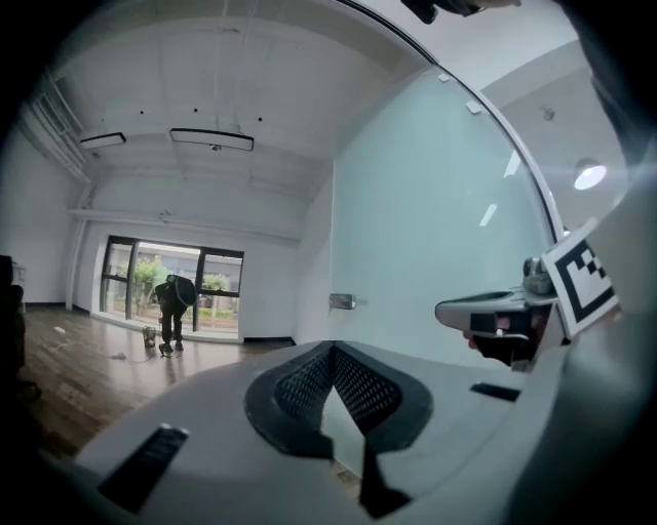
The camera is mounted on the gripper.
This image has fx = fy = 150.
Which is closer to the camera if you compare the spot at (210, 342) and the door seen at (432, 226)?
Of the spot at (210, 342) and the door seen at (432, 226), the shallower in depth is the door seen at (432, 226).
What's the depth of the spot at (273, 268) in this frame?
Relative to the camera, the spot at (273, 268) sits at a depth of 3.0m.
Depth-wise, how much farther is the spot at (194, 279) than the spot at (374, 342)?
Behind the spot at (374, 342), at a greater camera distance, sits the spot at (194, 279), by 1.9m.
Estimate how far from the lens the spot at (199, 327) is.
As far as I can tell, the spot at (199, 327) is 2.5m from the camera.
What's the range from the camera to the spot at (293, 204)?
From where the picture was taken, the spot at (293, 204) is about 3.2m away.
